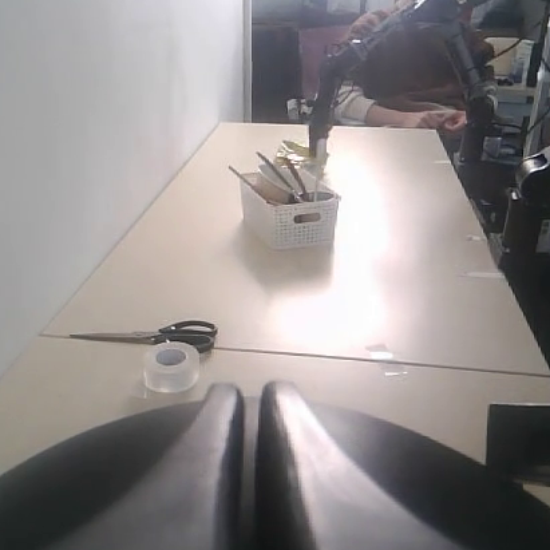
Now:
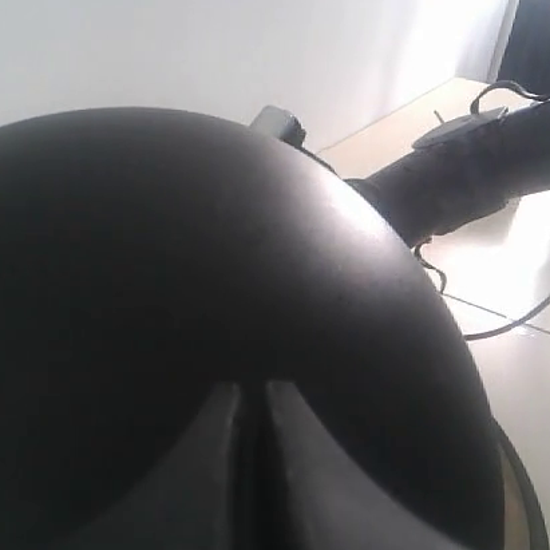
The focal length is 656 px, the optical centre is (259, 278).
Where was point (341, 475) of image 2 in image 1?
on the gripper
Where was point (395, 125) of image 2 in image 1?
[187, 182]
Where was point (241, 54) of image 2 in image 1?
[28, 154]
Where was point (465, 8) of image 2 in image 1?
[214, 56]
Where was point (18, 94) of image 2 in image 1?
out of view
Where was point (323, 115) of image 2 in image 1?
[121, 193]
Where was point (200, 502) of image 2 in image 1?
on the gripper
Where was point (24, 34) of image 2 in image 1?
out of view
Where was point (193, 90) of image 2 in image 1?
out of view
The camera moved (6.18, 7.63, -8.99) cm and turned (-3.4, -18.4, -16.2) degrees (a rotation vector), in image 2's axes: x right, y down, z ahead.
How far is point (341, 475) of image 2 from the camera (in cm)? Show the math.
Same point in image 1: it moves with the camera, so can't triangulate
Depth ≈ 8.3 cm
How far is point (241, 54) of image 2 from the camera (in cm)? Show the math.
Same point in image 1: (28, 154)
Lens distortion: small
Without the rotation = (28, 154) rotated by (3.4, 18.4, 16.2) degrees = (290, 92)
Parallax in x = 290 - 241 = 49 px
Pixels from centre = 290 - 259 = 31 px
Depth = (focal length × move right - pixels from centre × move ahead) / parallax = (656 × 6.18 - 31 × (-8.99)) / 49 = (4054.08 - (-278.69)) / 49 = 4332.77 / 49 = 88.4 cm
